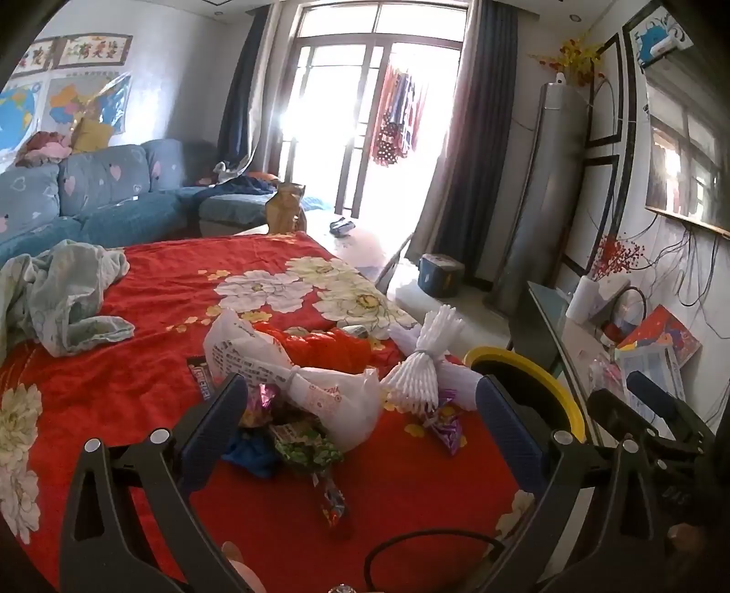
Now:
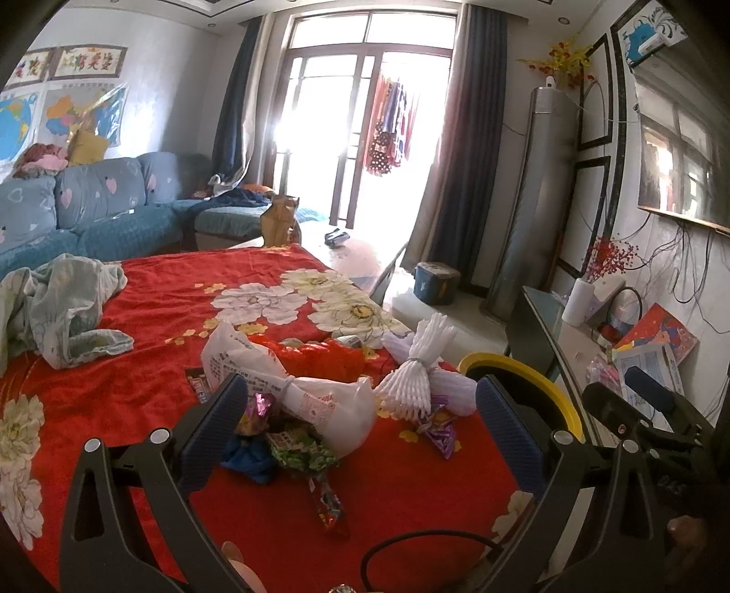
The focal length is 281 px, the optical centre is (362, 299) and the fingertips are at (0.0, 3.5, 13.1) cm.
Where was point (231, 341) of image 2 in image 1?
[234, 330]
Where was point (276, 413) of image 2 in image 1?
[280, 404]
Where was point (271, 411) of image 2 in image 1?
[275, 403]
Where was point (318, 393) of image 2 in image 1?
[323, 384]
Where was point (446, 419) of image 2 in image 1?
[453, 414]
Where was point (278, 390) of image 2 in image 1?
[283, 381]
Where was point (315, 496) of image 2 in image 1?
[319, 492]
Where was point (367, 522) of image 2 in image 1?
[371, 520]
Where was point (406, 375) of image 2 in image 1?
[413, 367]
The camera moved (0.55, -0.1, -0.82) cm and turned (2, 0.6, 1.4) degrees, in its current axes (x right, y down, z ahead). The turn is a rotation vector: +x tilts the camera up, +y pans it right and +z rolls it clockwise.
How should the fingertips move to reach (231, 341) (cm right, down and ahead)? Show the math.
Same point in image 1: (234, 330)
Lens distortion: small
Without the rotation = (234, 330) rotated by (-2, -0.6, -1.4) degrees = (231, 343)
Parallax in y = 343 - 341 = 2 px, too small to triangulate
Estimated depth ≈ 21.4 cm
Right of the camera ≈ -10.9 cm
Down from the camera ≈ 3.5 cm
From the fingertips = (right, down, depth) - fingertips = (-10.9, 3.5, 21.4) - (0.0, 3.5, 13.1) = (-10.9, 0.0, 8.3) cm
Between the fingers? no
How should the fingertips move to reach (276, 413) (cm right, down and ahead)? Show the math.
Same point in image 1: (280, 404)
Lens distortion: small
Without the rotation = (280, 404) rotated by (-2, -0.6, -1.4) degrees = (278, 418)
Parallax in y = 418 - 413 = 5 px, too small to triangulate
Estimated depth ≈ 21.3 cm
Right of the camera ≈ -7.2 cm
Down from the camera ≈ 9.5 cm
From the fingertips = (right, down, depth) - fingertips = (-7.2, 9.5, 21.3) - (0.0, 3.5, 13.1) = (-7.2, 6.0, 8.2) cm
Between the fingers? no
